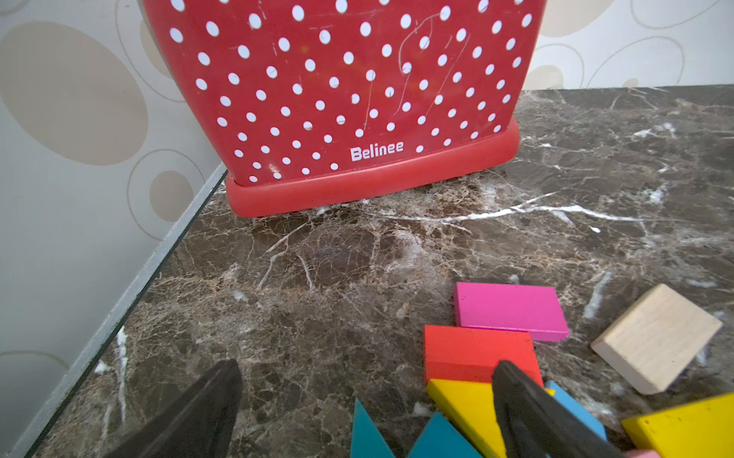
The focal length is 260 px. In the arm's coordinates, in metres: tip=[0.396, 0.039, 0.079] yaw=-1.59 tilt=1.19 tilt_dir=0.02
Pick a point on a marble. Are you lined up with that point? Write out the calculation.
Marble: at (309, 294)
Spot straight below the gripper: (377, 406)
Offset right in the picture ≈ -0.049 m
Offset up in the picture ≈ 0.069 m
Picture right, in the arm's axes = (cos(yaw), sin(yaw)) = (cos(-1.59), sin(-1.59)) = (-0.019, -1.000)
Picture up, in the arm's axes = (-sin(yaw), cos(yaw)) = (1.000, -0.019)
Move = offset right × picture right + offset up × picture up = -0.049 × (-0.019, -1.000) + 0.069 × (1.000, -0.019) = (0.070, 0.048) m
Goal = tip + move = (0.396, 0.039) + (0.070, 0.048) = (0.466, 0.087) m
Length of the move = √(0.070² + 0.048²) = 0.085 m
Lined up (within 0.02 m)? 0.085 ≥ 0.02, so no
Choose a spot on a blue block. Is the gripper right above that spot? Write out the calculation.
Blue block: at (442, 442)
Spot straight below the gripper: (377, 406)
Offset right in the picture ≈ 0.031 m
Offset up in the picture ≈ -0.017 m
Picture right, in the arm's axes = (cos(yaw), sin(yaw)) = (cos(-1.59), sin(-1.59)) = (-0.019, -1.000)
Picture up, in the arm's axes = (-sin(yaw), cos(yaw)) = (1.000, -0.019)
Move = offset right × picture right + offset up × picture up = 0.031 × (-0.019, -1.000) + (-0.017) × (1.000, -0.019) = (-0.018, -0.031) m
Goal = tip + move = (0.396, 0.039) + (-0.018, -0.031) = (0.378, 0.008) m
Length of the move = √((-0.018)² + (-0.031)²) = 0.036 m
Lined up (within 0.02 m)? 0.036 ≥ 0.02, so no
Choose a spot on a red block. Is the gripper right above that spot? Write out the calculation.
Red block: at (465, 352)
Spot straight below the gripper: (377, 406)
Offset right in the picture ≈ 0.052 m
Offset up in the picture ≈ 0.021 m
Picture right, in the arm's axes = (cos(yaw), sin(yaw)) = (cos(-1.59), sin(-1.59)) = (-0.019, -1.000)
Picture up, in the arm's axes = (-sin(yaw), cos(yaw)) = (1.000, -0.019)
Move = offset right × picture right + offset up × picture up = 0.052 × (-0.019, -1.000) + 0.021 × (1.000, -0.019) = (0.020, -0.052) m
Goal = tip + move = (0.396, 0.039) + (0.020, -0.052) = (0.416, -0.013) m
Length of the move = √(0.020² + (-0.052)²) = 0.056 m
Lined up (within 0.02 m)? 0.056 ≥ 0.02, so no
